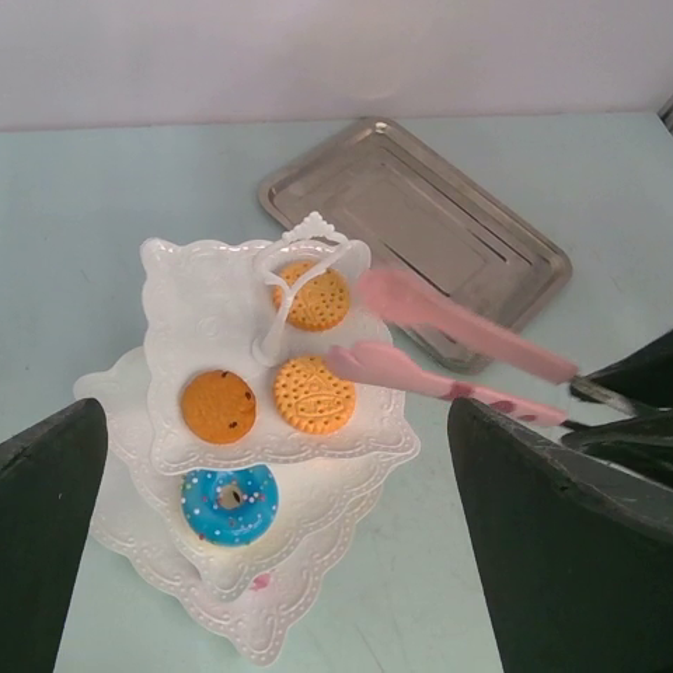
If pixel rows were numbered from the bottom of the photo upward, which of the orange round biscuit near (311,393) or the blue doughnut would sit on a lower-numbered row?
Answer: the blue doughnut
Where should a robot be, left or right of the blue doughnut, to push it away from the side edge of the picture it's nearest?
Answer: left
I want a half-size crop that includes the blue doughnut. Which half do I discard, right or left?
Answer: right
